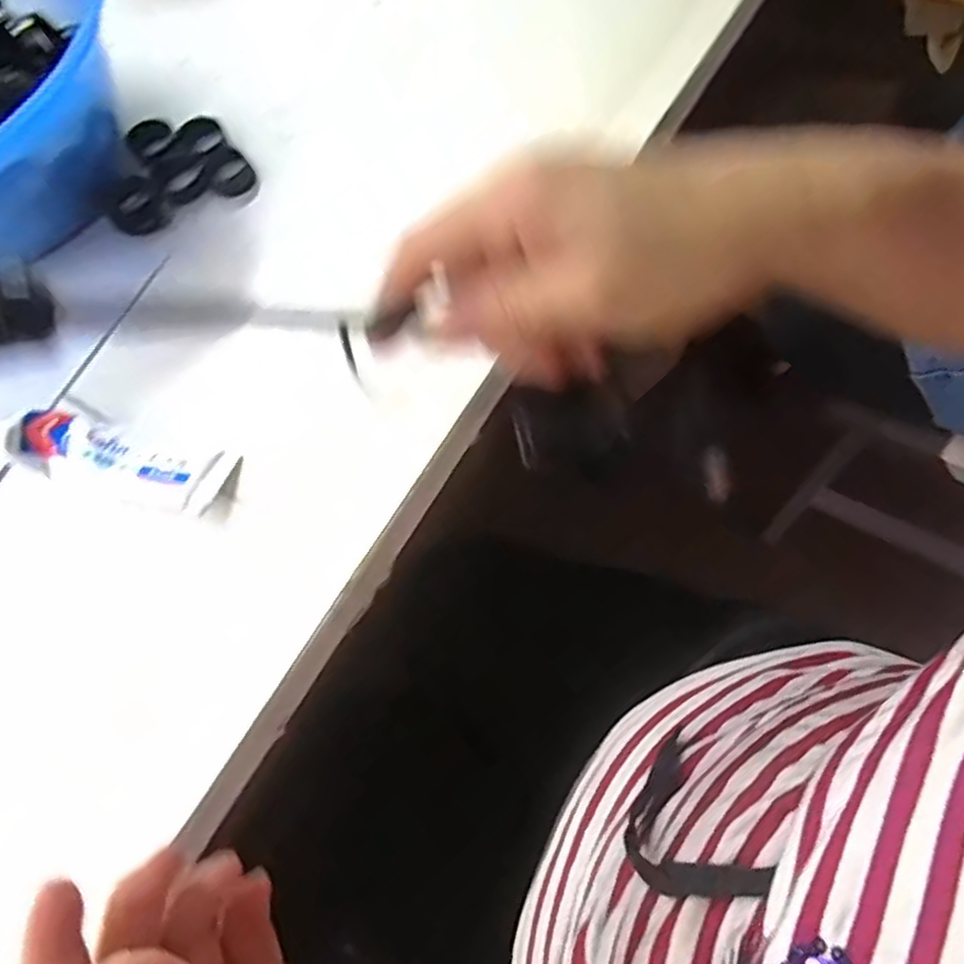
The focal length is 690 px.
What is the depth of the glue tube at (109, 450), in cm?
33.4
